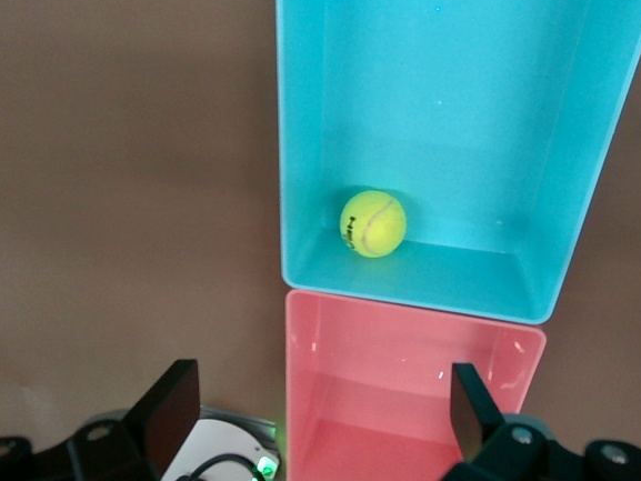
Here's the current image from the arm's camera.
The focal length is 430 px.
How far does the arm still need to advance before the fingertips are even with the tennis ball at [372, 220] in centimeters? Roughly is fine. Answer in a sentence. Depth-wise, along the approach, the tennis ball at [372, 220] lies in front of the fingers by 25 centimetres.
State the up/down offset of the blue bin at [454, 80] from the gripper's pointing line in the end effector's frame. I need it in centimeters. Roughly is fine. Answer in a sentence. The up/down offset of the blue bin at [454, 80] from the tool axis, in the end effector's frame, is 15 centimetres up.
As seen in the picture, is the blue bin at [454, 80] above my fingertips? Yes.
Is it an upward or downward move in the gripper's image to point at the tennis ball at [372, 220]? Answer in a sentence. To line up on the tennis ball at [372, 220], the camera view shows the gripper should go up.
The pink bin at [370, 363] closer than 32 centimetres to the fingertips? no
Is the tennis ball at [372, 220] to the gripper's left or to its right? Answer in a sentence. The tennis ball at [372, 220] is positioned to the gripper's right.
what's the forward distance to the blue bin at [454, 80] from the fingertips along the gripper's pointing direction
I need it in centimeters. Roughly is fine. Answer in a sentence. Along the tool axis, the blue bin at [454, 80] sits beyond the tool tip by 24 centimetres.
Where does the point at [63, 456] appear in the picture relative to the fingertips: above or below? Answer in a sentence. The point at [63, 456] appears below the fingertips in the picture.
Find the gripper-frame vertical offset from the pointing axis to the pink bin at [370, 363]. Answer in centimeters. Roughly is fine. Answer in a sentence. The up/down offset of the pink bin at [370, 363] from the tool axis, in the gripper's own frame, is 17 centimetres down.
